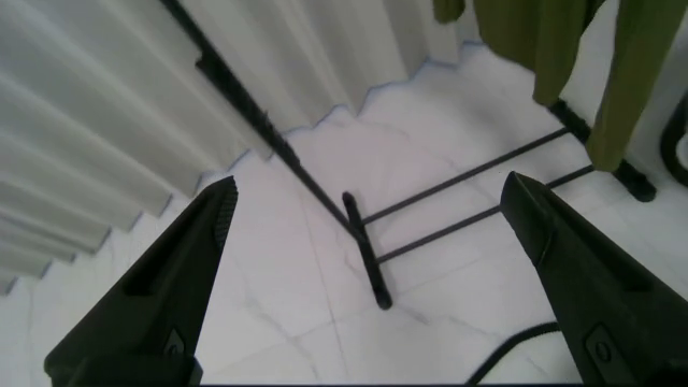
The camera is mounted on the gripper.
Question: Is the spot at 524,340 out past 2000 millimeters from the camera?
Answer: No

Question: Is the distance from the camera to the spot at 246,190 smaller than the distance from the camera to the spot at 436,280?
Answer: No

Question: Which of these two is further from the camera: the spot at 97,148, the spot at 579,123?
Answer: The spot at 97,148

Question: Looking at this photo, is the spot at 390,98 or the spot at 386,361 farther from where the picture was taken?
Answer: The spot at 390,98

